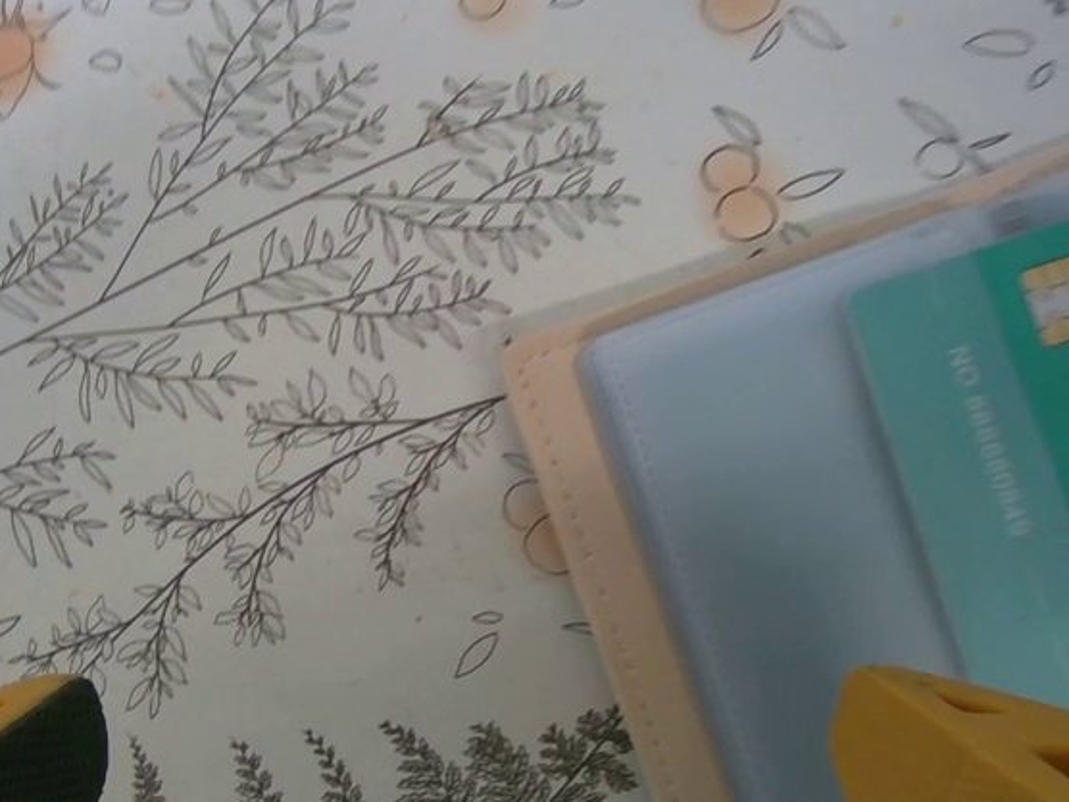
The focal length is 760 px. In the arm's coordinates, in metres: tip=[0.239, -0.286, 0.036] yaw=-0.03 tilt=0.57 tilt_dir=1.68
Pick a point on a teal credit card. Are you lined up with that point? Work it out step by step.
Teal credit card: at (964, 339)
Where the gripper would land: (482, 665)
Offset right in the image ~ 0.073 m
Offset up in the image ~ 0.047 m
Image right, in the arm's axes = (cos(yaw), sin(yaw)) = (cos(-0.03), sin(-0.03)) = (1.000, -0.030)
Image up, in the arm's axes = (-sin(yaw), cos(yaw)) = (0.030, 1.000)
Move = offset right * image right + offset up * image up = 0.073 * (1.000, -0.030) + 0.047 * (0.030, 1.000) = (0.074, 0.045) m
New position = tip + move = (0.239, -0.286) + (0.074, 0.045) = (0.313, -0.241) m
Distance to move = sqrt(0.074**2 + 0.045**2) = 0.087 m
Lined up (within 0.02 m)? 0.087 >= 0.02, so no
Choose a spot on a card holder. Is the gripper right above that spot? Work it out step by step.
Card holder: at (708, 447)
Where the gripper would land: (482, 665)
Offset right in the image ~ 0.037 m
Offset up in the image ~ 0.034 m
Image right, in the arm's axes = (cos(yaw), sin(yaw)) = (cos(-0.03), sin(-0.03)) = (1.000, -0.030)
Image up, in the arm's axes = (-sin(yaw), cos(yaw)) = (0.030, 1.000)
Move = offset right * image right + offset up * image up = 0.037 * (1.000, -0.030) + 0.034 * (0.030, 1.000) = (0.038, 0.033) m
New position = tip + move = (0.239, -0.286) + (0.038, 0.033) = (0.277, -0.253) m
Distance to move = sqrt(0.038**2 + 0.033**2) = 0.050 m
Lined up (within 0.02 m)? 0.050 >= 0.02, so no
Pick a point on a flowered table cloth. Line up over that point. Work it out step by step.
Flowered table cloth: at (198, 235)
Where the gripper would land: (482, 665)
Offset right in the image ~ -0.048 m
Offset up in the image ~ 0.074 m
Image right, in the arm's axes = (cos(yaw), sin(yaw)) = (cos(-0.03), sin(-0.03)) = (1.000, -0.030)
Image up, in the arm's axes = (-sin(yaw), cos(yaw)) = (0.030, 1.000)
Move = offset right * image right + offset up * image up = -0.048 * (1.000, -0.030) + 0.074 * (0.030, 1.000) = (-0.046, 0.075) m
New position = tip + move = (0.239, -0.286) + (-0.046, 0.075) = (0.193, -0.211) m
Distance to move = sqrt((-0.046)**2 + 0.075**2) = 0.088 m
Already lined up (within 0.02 m)? 0.088 >= 0.02, so no
